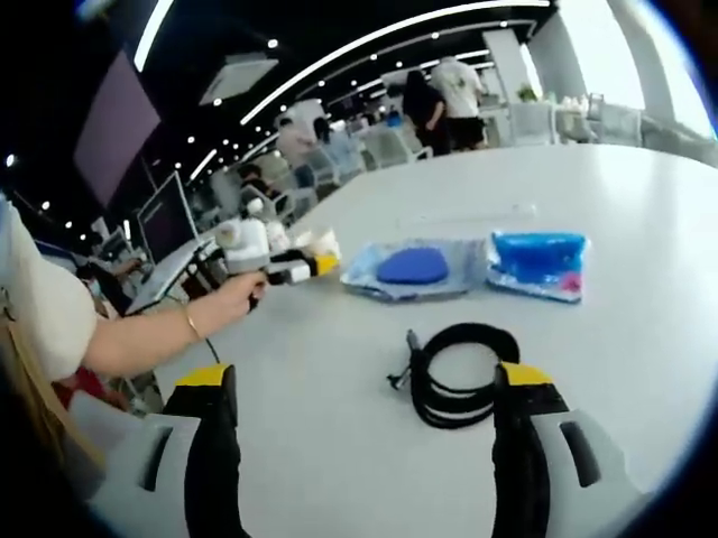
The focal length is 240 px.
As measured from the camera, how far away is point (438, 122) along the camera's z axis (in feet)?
6.95

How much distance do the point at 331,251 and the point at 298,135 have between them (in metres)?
3.22

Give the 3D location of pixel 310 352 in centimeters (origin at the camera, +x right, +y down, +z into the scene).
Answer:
(-7.0, 11.6, 29.2)

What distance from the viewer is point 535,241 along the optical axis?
0.759 ft

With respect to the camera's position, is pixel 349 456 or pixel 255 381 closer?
pixel 349 456

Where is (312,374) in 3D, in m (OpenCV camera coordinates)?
(-0.061, 0.132, 0.258)

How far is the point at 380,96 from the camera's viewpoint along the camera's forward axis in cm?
483.8

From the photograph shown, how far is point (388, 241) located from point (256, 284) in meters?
0.26

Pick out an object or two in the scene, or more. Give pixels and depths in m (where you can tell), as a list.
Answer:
- white table (628, 371)
- blue packet (540, 260): 0.229 m
- cup (325, 243): 0.390 m
- coiled black cable (454, 371)

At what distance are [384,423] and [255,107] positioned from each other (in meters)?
5.55

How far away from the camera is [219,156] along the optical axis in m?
4.53

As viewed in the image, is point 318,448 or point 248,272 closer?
point 318,448

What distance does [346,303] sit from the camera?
1.152 ft

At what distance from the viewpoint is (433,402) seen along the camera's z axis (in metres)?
0.17

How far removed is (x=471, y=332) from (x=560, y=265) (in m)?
0.14

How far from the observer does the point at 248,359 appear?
32.0 cm

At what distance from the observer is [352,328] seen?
0.986 ft
